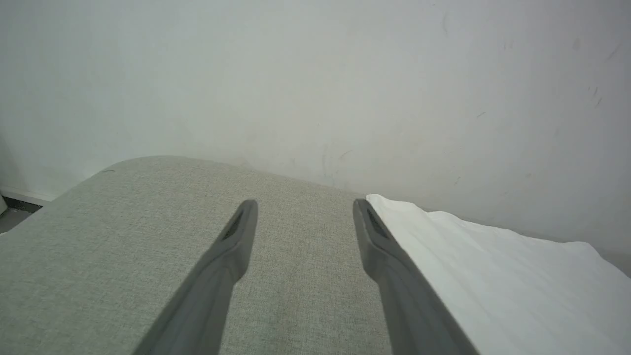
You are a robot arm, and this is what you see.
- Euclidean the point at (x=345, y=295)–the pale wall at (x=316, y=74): 31.6 cm
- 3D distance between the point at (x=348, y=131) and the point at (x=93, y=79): 45.7 cm
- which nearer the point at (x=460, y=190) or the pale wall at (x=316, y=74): the pale wall at (x=316, y=74)
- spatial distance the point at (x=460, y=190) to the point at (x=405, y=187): 10.8 cm
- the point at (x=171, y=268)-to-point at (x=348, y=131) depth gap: 24.1 cm
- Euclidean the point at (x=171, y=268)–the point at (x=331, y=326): 13.1 cm
